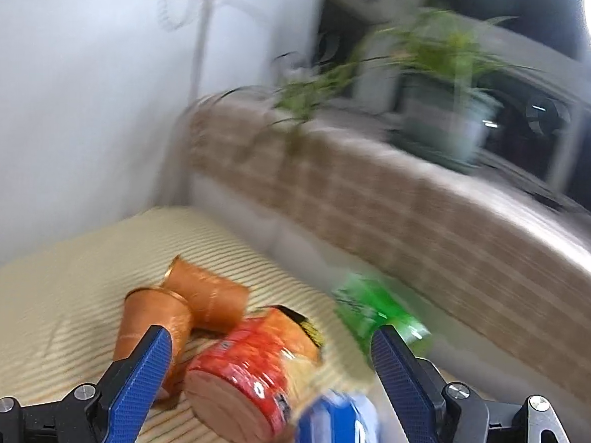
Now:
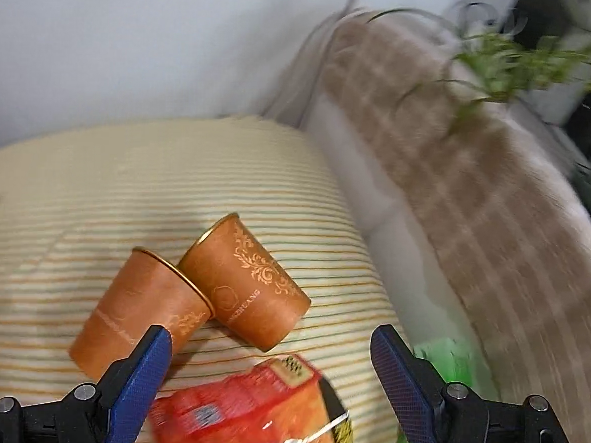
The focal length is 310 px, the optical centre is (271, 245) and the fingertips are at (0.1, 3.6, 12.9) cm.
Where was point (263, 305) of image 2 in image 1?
[223, 297]
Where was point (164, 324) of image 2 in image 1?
[163, 324]
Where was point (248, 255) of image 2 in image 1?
[199, 272]
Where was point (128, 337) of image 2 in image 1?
[135, 342]
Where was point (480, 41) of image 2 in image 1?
[285, 89]
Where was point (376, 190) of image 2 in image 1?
[260, 220]
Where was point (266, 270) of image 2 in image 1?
[214, 277]
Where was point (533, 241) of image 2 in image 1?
[367, 185]
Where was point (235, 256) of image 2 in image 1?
[192, 275]
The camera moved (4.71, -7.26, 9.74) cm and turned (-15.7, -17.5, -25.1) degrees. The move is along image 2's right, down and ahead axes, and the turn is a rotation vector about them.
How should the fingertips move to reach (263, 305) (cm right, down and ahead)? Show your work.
In image 1: (223, 297)
Lens distortion: small
Without the rotation = (223, 297) rotated by (15.7, 17.5, 25.1) degrees = (317, 209)
Parallax in y = 209 - 305 = -96 px
Pixels from centre = 209 - 245 = -36 px
Depth = (focal length * move down - pixels from centre * move ahead) / parallax = (310 * (-7.26) - (-36) * 9.74) / (-96) = (-2250.6 - (-350.64)) / (-96) = -1899.96 / (-96) = 19.8 cm
Right of the camera = (x - centre x) * depth / focal length = (263 - 271) * 19.8 / 310 = -0.5 cm
Down from the camera = (y - centre y) * depth / focal length = (305 - 245) * 19.8 / 310 = 3.8 cm
From the fingertips = (right, down, depth) - fingertips = (-0.5, 3.8, 19.8) - (0.1, 3.6, 12.9) = (-0.6, 0.2, 6.9) cm
Would the fingertips close on that exact spot? no
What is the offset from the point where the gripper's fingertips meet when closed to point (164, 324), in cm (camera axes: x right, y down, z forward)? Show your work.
In image 1: (163, 324)
Lens distortion: small
Without the rotation = (163, 324) rotated by (15.7, 17.5, 25.1) degrees = (257, 208)
Parallax in y = 208 - 324 = -116 px
Pixels from centre = 208 - 245 = -37 px
Depth = (focal length * move down - pixels from centre * move ahead) / parallax = (310 * (-7.26) - (-37) * 9.74) / (-116) = (-2250.6 - (-360.38)) / (-116) = -1890.22 / (-116) = 16.3 cm
Right of the camera ≈ -6.0 cm
Down from the camera ≈ 4.4 cm
From the fingertips = (right, down, depth) - fingertips = (-6.0, 4.4, 16.3) - (0.1, 3.6, 12.9) = (-6.1, 0.8, 3.4) cm
Would the fingertips close on that exact spot? no
